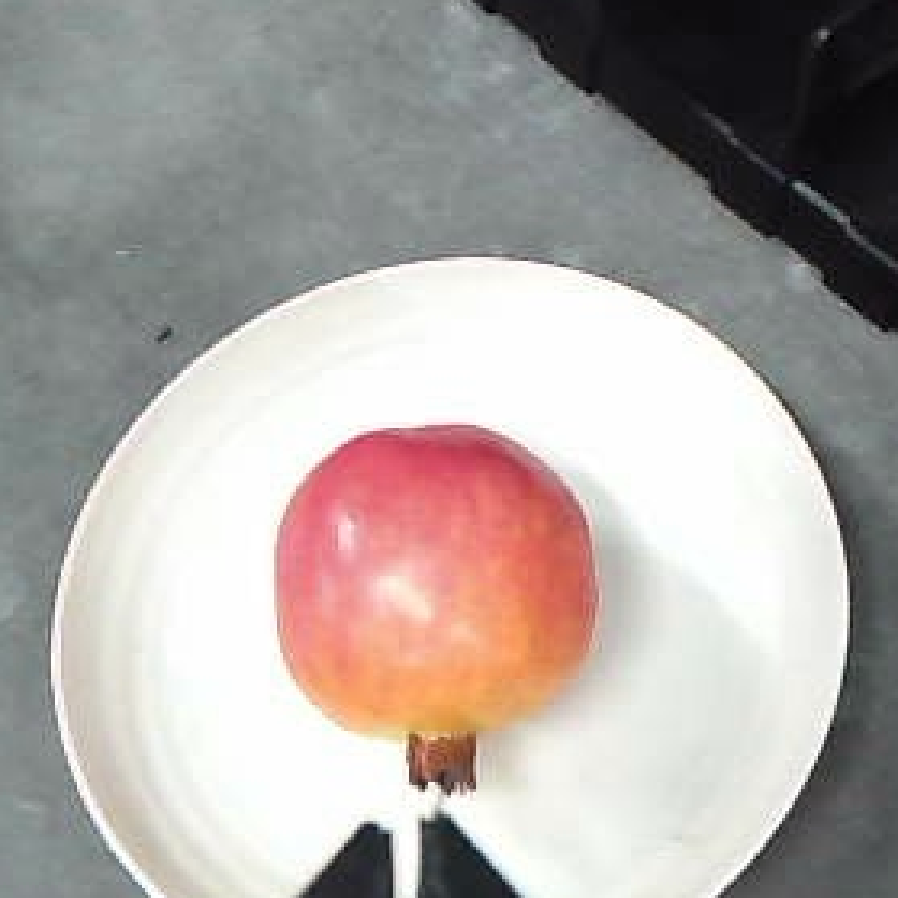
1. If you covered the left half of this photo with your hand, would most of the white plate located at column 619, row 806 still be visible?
Yes
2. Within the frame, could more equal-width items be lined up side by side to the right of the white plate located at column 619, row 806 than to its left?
No
